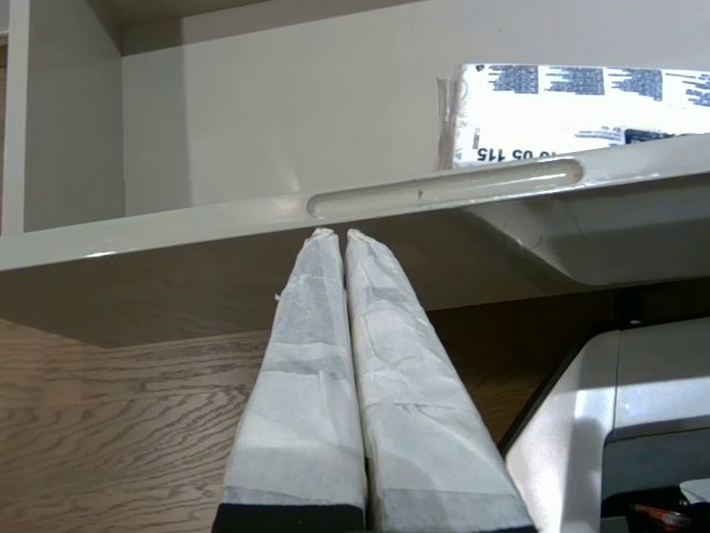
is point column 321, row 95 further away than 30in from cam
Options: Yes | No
No
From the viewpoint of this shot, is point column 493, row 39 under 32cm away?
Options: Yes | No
No
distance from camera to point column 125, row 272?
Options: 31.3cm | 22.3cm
31.3cm
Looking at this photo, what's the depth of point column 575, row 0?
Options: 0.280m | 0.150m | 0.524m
0.524m
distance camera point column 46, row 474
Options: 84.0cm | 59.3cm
84.0cm
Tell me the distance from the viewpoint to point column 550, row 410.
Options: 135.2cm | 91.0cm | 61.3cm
61.3cm
